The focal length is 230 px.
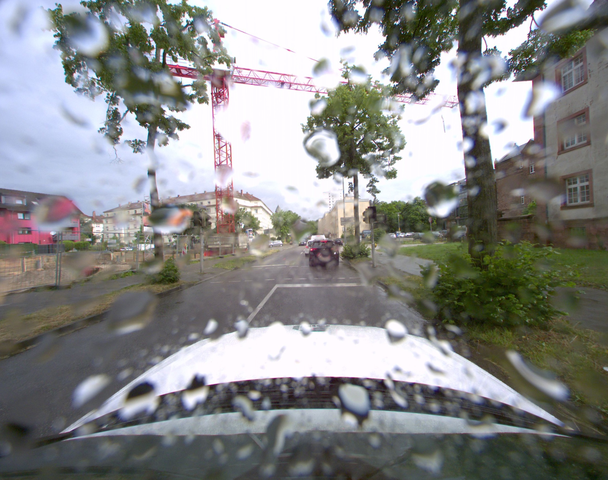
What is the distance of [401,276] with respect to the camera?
795 cm

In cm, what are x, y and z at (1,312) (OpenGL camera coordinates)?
(-709, -168, -525)

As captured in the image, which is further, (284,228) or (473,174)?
(284,228)

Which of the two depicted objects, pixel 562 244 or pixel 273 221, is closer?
pixel 562 244

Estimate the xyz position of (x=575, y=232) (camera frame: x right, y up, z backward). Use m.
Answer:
(15.54, 0.38, -13.23)

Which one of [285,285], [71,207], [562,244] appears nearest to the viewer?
[285,285]

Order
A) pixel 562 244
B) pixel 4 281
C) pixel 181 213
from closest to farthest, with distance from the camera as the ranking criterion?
pixel 562 244
pixel 4 281
pixel 181 213

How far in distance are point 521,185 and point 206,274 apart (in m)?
65.8

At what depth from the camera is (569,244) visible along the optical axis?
44.1 ft

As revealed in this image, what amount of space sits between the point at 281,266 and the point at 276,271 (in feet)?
6.56

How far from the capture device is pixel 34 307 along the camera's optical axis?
5.47m

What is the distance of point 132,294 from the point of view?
21.5 feet

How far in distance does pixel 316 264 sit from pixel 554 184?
15.6 meters

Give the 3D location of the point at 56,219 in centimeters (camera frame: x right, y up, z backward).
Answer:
(-5398, 398, -4873)

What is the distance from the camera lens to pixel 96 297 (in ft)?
20.9

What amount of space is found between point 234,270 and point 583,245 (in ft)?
65.2

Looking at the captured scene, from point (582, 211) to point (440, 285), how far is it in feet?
52.6

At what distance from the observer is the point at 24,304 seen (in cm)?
582

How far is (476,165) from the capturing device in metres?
3.92

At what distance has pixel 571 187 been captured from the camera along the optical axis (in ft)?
43.9

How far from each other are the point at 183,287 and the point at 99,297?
238 cm

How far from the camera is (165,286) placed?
24.9 ft
